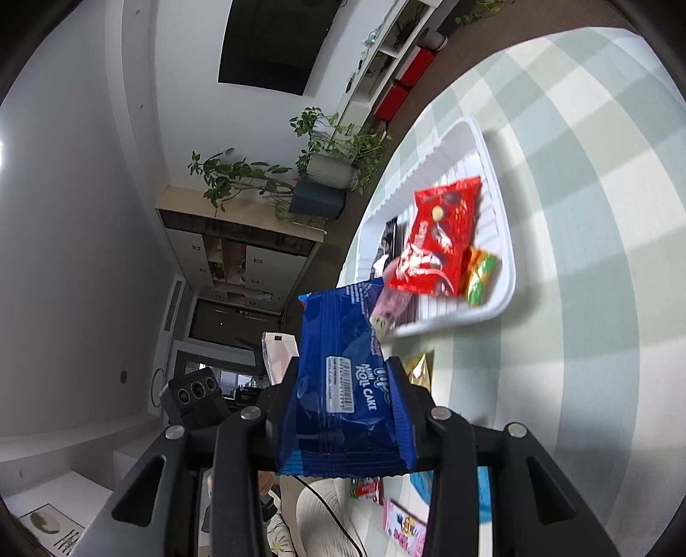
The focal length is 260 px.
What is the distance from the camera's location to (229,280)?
4.705 metres

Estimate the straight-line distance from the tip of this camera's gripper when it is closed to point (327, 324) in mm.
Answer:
25

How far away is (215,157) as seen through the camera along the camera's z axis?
225.8cm

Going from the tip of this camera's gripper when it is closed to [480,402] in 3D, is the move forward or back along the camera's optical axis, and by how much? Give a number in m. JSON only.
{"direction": "forward", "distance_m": 0.039}

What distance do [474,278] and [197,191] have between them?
357.4 cm

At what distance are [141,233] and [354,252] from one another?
368.5 centimetres

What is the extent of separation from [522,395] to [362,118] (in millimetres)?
2085

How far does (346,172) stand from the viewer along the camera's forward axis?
220.7 centimetres

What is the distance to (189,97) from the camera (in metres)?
1.575

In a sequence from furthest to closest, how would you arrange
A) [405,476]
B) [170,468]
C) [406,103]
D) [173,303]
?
[173,303], [406,103], [405,476], [170,468]

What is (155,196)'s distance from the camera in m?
2.517

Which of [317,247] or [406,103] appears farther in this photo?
[317,247]

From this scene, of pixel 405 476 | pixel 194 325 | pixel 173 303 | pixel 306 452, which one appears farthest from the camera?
pixel 194 325

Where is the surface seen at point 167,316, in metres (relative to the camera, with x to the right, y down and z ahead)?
(-3.392, 0.362, 4.225)

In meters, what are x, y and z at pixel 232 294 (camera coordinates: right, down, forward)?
(-2.316, -0.062, 5.110)

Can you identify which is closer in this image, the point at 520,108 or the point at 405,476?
the point at 520,108

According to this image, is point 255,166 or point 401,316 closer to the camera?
point 401,316

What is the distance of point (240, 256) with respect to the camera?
12.677 ft

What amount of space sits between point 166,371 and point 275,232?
131.92 inches

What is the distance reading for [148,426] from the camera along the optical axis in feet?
10.574

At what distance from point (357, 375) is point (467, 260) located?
0.140 m

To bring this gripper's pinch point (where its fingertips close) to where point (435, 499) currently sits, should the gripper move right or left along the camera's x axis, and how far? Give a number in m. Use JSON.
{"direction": "right", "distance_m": 0.021}

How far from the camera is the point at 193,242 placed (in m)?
3.424

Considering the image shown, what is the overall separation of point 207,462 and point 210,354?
511.0cm

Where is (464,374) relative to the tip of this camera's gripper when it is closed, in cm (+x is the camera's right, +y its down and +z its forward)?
(9.7, 2.6, 6.3)

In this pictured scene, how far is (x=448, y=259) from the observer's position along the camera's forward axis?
0.642 ft

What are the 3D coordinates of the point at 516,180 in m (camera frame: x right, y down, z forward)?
(0.142, -0.097, 0.166)
